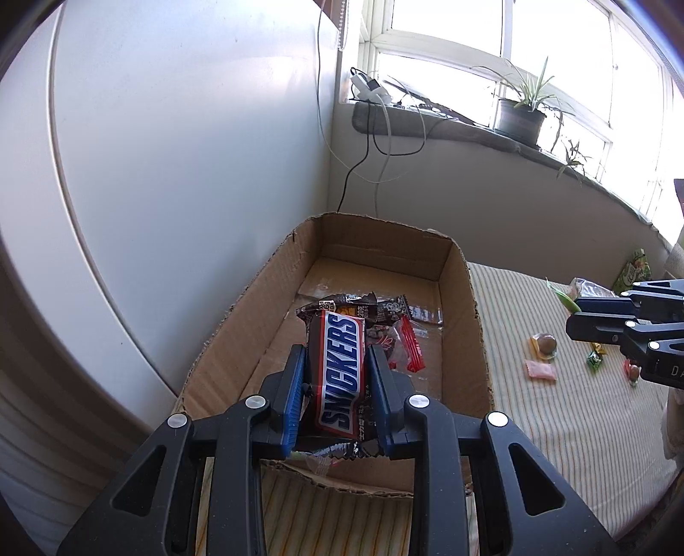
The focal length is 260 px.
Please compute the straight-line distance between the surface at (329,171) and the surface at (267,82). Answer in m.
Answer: 0.398
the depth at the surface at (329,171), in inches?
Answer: 24.0
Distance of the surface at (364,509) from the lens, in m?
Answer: 0.122
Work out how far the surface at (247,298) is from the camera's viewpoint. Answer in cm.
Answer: 18.4
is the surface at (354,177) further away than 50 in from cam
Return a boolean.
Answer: false
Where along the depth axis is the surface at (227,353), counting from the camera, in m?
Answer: 0.161
